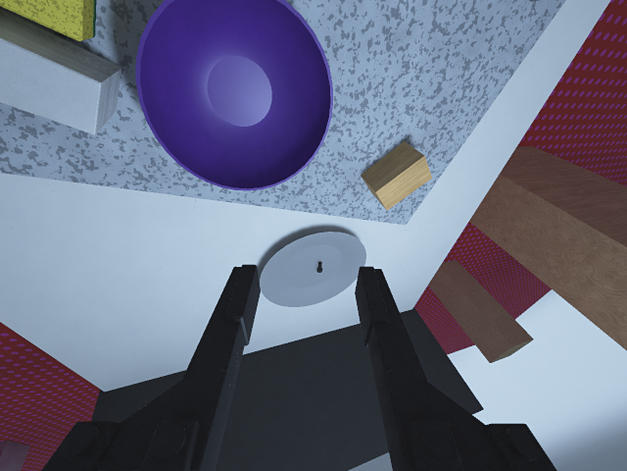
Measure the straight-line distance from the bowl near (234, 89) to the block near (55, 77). 149 millimetres
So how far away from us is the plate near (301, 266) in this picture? 526 millimetres
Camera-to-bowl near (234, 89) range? 280 millimetres
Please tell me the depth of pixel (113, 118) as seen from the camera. 267 millimetres
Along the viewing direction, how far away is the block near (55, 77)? 184 millimetres
